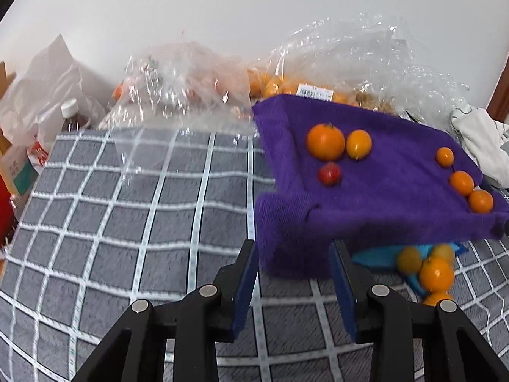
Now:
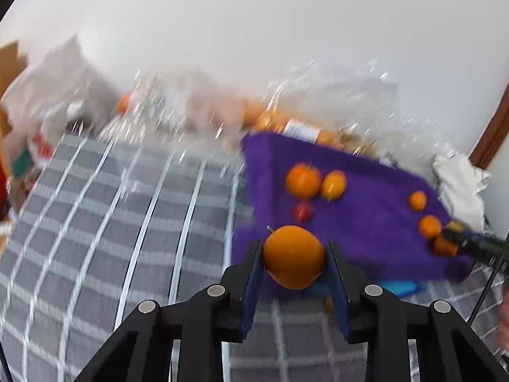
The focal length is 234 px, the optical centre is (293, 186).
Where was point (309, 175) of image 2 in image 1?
[330, 136]
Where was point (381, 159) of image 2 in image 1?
[401, 115]
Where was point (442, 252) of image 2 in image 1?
[478, 208]
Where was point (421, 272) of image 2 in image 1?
[460, 232]
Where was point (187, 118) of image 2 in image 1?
[189, 91]
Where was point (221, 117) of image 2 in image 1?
[225, 85]
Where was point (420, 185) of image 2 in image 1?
[445, 141]
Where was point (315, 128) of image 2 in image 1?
[328, 90]
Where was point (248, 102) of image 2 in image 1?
[253, 70]
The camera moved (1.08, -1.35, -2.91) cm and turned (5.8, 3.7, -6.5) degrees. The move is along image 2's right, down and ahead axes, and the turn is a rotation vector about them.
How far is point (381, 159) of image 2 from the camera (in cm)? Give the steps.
Match in image 1: (401, 115)
Lens distortion: too large to triangulate
Depth by eye ≈ 42.4 cm
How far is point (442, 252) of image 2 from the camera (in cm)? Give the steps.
Match in image 1: (478, 208)
Lens distortion: too large to triangulate
Depth by eye ≈ 28.6 cm
